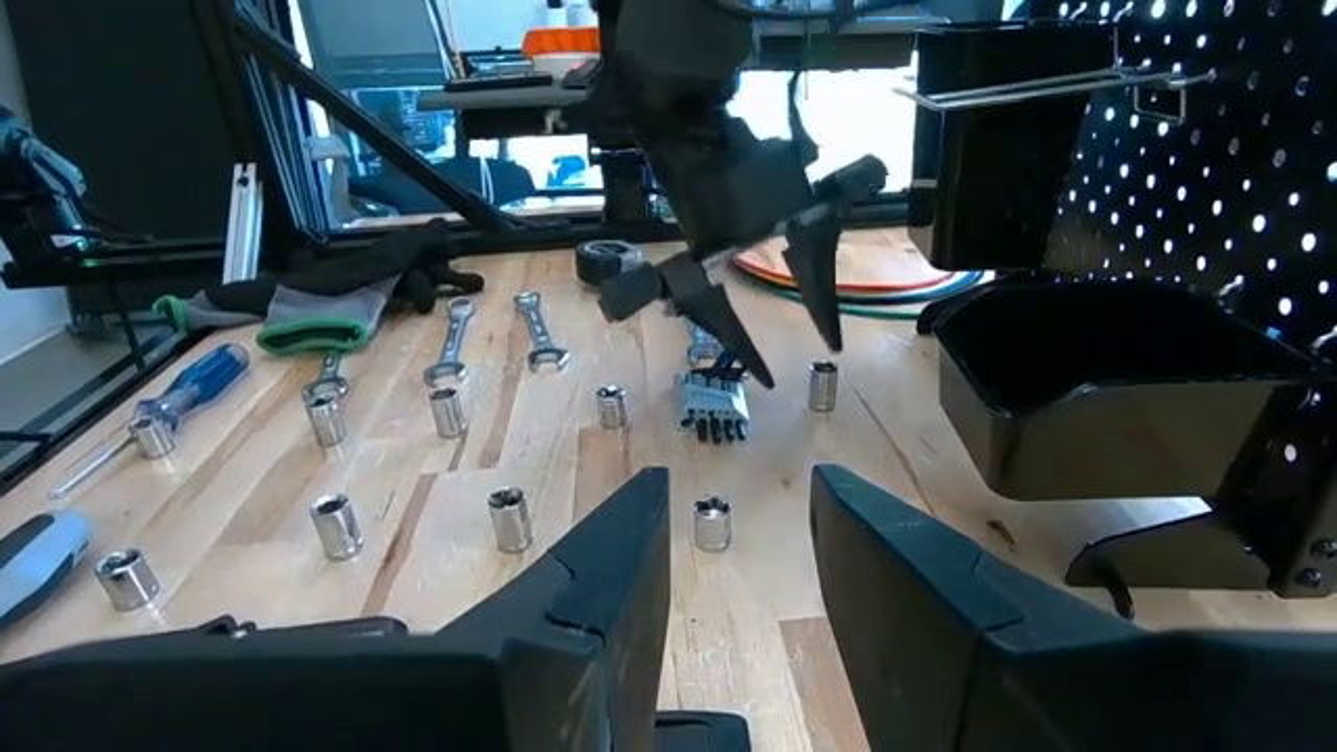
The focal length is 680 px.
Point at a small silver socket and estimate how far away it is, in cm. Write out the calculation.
Pixel: (128, 577)
Opposite edges: (111, 552), (141, 604)
Size in the image = sqrt((141 - 111)^2 + (604 - 552)^2) = 60 px
Actual size: about 2.7 cm
Distance = focal length * actual size / size in the image = 680 * 2.7 / 60 = 30.6 cm
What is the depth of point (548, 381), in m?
0.463
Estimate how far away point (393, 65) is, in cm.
273.5
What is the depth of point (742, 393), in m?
0.422
